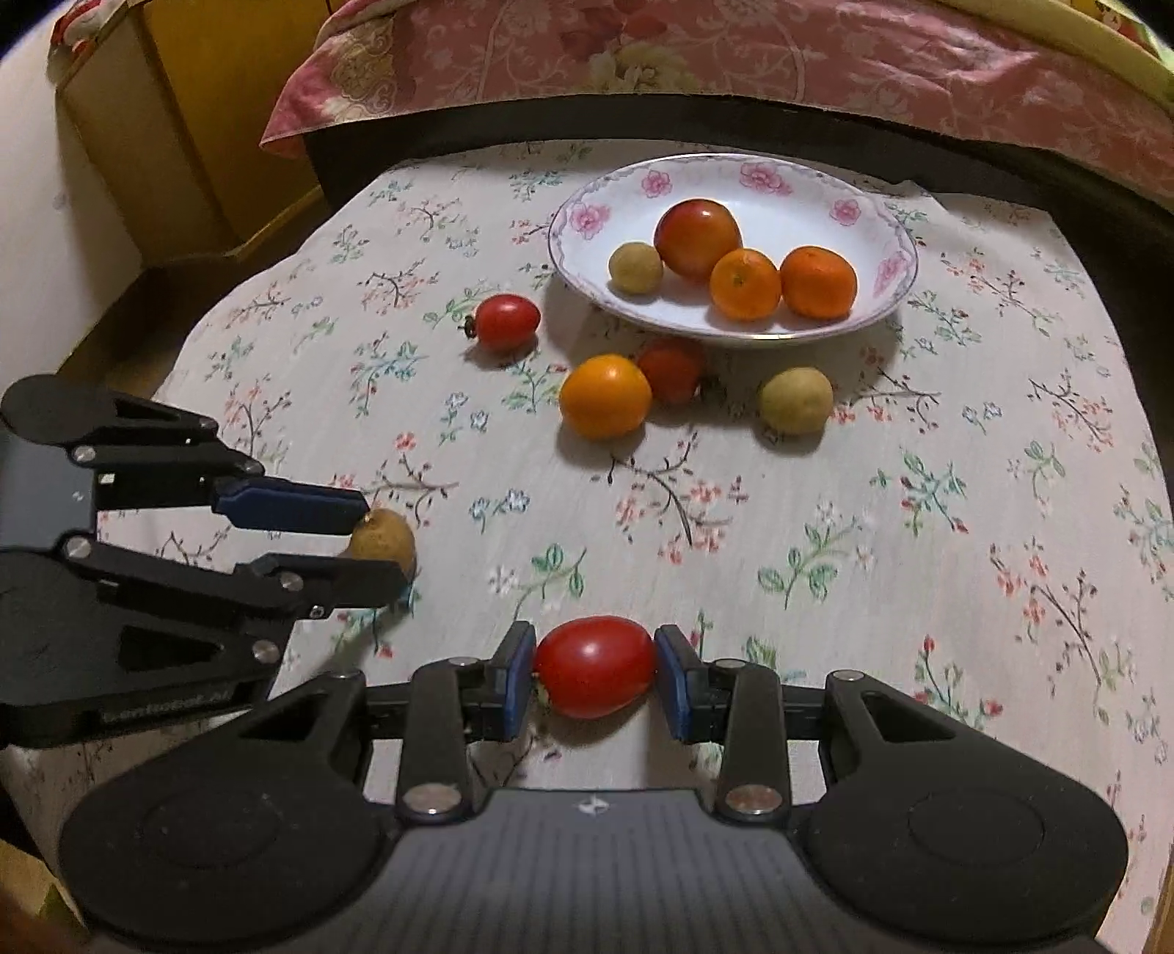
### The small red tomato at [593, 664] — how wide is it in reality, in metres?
The true width of the small red tomato at [593, 664] is 0.029 m.

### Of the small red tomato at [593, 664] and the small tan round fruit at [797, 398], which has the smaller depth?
Of the two, the small red tomato at [593, 664] and the small tan round fruit at [797, 398], the one nearest the camera is the small red tomato.

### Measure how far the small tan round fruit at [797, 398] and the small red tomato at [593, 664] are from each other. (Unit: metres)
The real-world distance between the small tan round fruit at [797, 398] and the small red tomato at [593, 664] is approximately 0.121 m.

